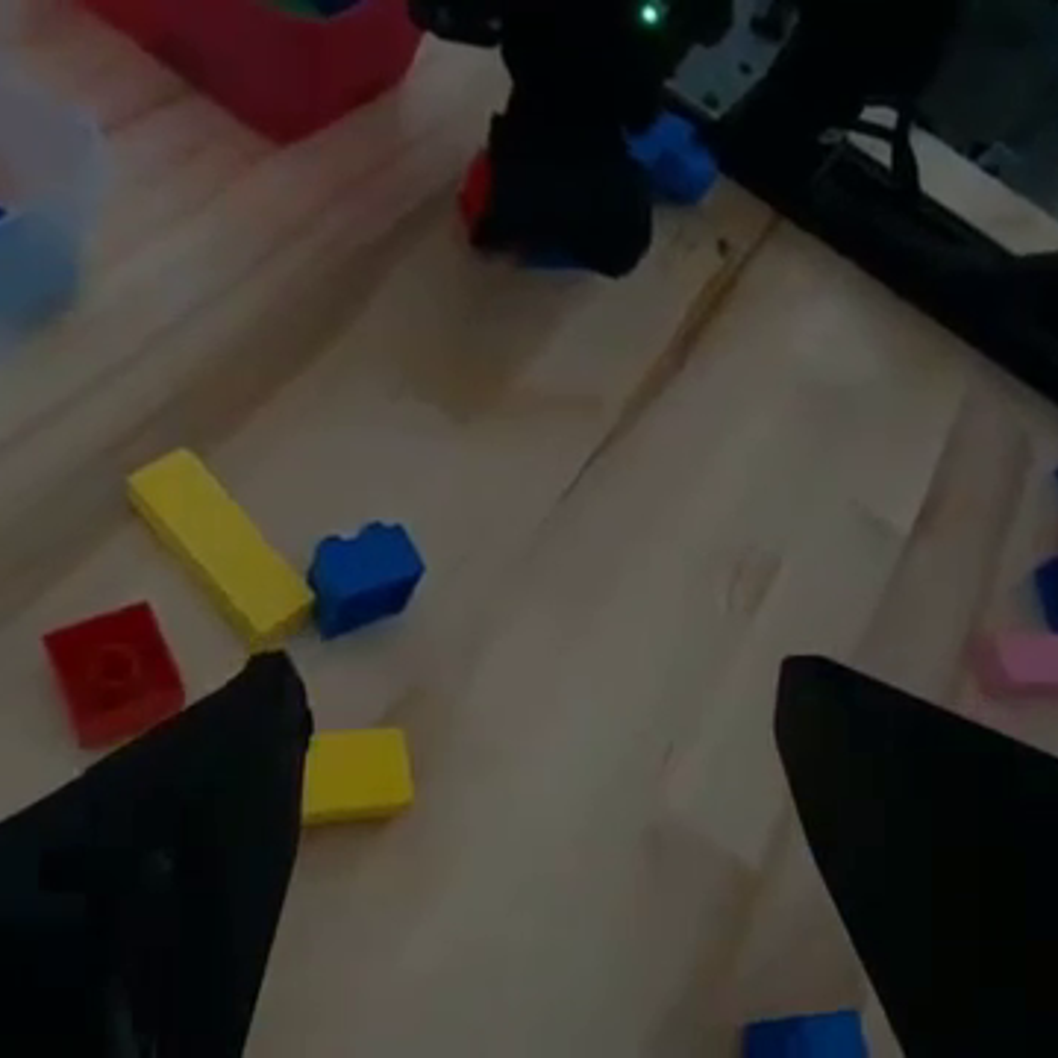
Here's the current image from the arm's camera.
If the arm picks up objects in order from the left of the image to the right, which does it grab first, the yellow block @ column 204, row 527 or the blue block @ column 365, row 568?
the yellow block
A point one quarter of the way from the small red block @ column 113, row 659 toward the blue block @ column 365, row 568 lies on which side of the small red block @ column 113, row 659, right or left?
right
Which side edge, left or right, would the small red block @ column 113, row 659 leave the frame through if it took the longest horizontal path out?
right
